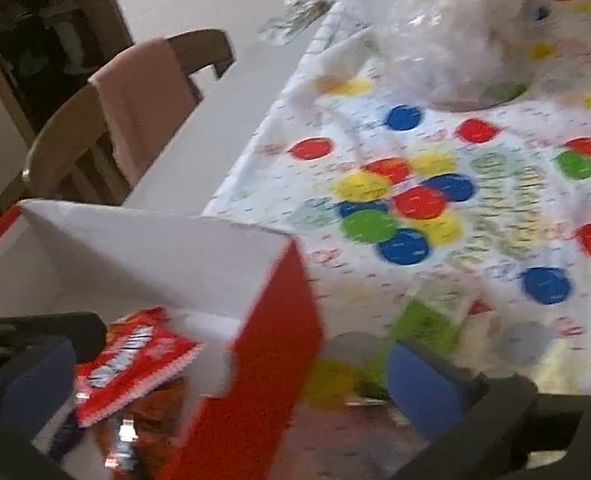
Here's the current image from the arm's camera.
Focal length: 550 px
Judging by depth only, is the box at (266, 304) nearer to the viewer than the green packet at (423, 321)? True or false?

true

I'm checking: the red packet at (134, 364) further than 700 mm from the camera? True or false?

false

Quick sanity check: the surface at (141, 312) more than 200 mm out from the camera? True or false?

true

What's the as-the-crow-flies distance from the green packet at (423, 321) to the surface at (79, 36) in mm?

3077 mm

